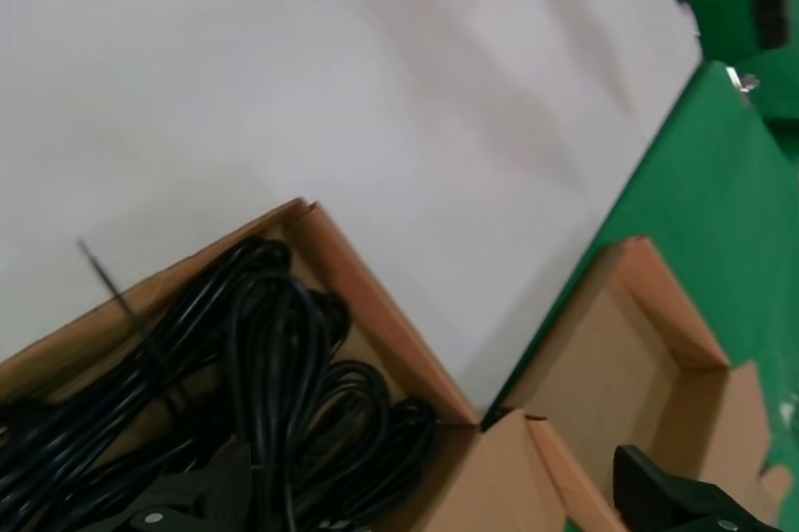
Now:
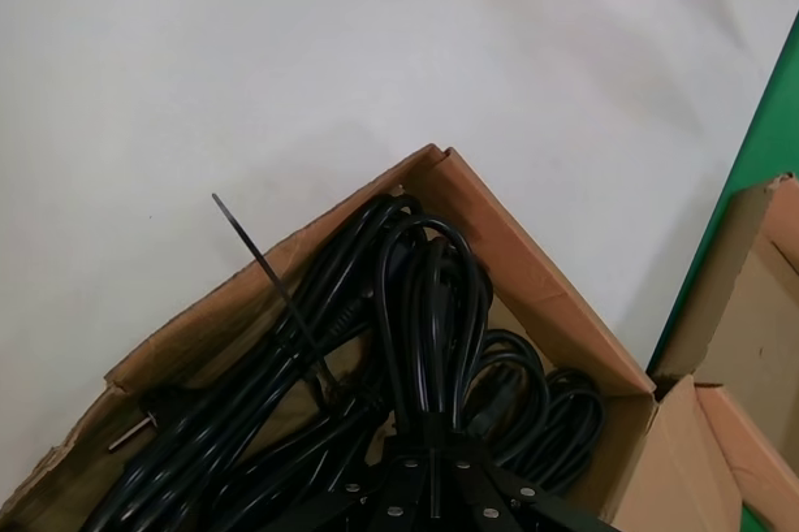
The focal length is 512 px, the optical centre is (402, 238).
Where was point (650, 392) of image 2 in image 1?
[476, 424]
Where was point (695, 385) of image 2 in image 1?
[526, 417]
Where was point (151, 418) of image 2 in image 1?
[5, 429]
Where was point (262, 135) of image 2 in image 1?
[149, 175]
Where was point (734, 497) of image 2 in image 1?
[558, 512]
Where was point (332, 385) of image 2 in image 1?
[187, 404]
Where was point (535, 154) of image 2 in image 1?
[413, 202]
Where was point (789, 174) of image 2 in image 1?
[641, 236]
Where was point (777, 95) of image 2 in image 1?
[654, 159]
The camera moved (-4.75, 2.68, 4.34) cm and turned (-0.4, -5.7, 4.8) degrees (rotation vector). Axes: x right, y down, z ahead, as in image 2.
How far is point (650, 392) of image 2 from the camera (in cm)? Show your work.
Same point in image 1: (476, 424)
Lens distortion: small
Corrected for the turn = (476, 424) rotated by (0.4, 5.7, -4.8) degrees = (544, 415)
Disparity in x = 544 - 650 = -106 px
Pixels from centre = 544 - 402 = 142 px
Depth = (focal length * move right - pixels from centre * move ahead) / disparity = (512 * (-4.75) - 142 * 4.34) / (-106) = (-2432 - 616.28) / (-106) = -3048.28 / (-106) = 28.8 cm
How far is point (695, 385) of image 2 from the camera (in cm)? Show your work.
Same point in image 1: (526, 417)
Lens distortion: small
Corrected for the turn = (526, 417) rotated by (0.4, 5.7, -4.8) degrees = (596, 405)
Disparity in x = 596 - 695 = -99 px
Pixels from centre = 596 - 402 = 194 px
Depth = (focal length * move right - pixels from centre * move ahead) / disparity = (512 * (-4.75) - 194 * 4.34) / (-99) = (-2432 - 841.96) / (-99) = -3273.96 / (-99) = 33.1 cm
